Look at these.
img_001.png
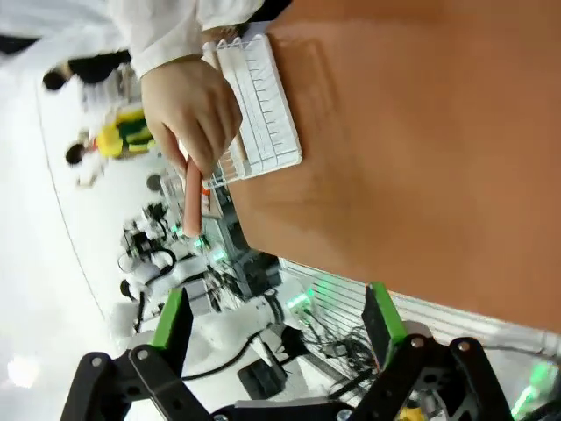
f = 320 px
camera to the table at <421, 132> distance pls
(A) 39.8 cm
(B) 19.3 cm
A
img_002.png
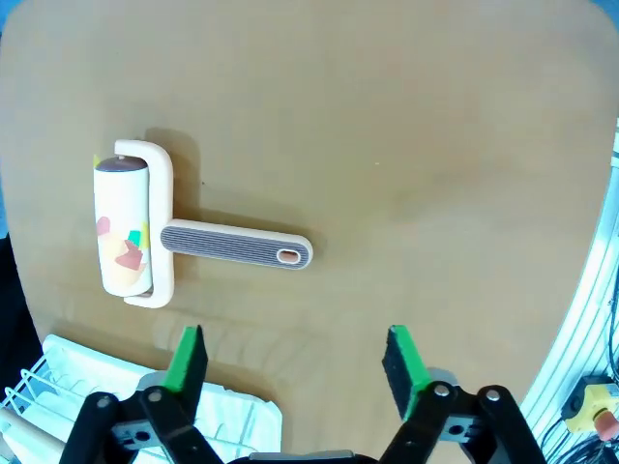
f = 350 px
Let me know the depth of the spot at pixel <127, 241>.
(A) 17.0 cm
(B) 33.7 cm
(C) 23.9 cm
C
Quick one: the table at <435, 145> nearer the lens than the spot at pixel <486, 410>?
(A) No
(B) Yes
A
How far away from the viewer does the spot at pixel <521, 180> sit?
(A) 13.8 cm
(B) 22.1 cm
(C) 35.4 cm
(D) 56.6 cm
B
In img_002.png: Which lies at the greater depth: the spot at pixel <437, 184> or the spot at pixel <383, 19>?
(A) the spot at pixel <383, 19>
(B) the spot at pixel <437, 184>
B
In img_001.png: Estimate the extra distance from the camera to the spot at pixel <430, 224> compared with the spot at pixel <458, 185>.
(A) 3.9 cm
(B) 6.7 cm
B
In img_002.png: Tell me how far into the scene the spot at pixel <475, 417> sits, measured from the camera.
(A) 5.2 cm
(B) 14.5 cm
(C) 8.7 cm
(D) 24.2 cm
C
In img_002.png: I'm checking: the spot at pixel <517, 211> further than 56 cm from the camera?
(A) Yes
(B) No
B
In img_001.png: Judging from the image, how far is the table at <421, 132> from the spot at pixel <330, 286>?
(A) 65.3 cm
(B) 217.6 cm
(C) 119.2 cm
A
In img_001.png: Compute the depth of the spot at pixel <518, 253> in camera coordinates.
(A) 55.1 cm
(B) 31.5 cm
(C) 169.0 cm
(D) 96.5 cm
B
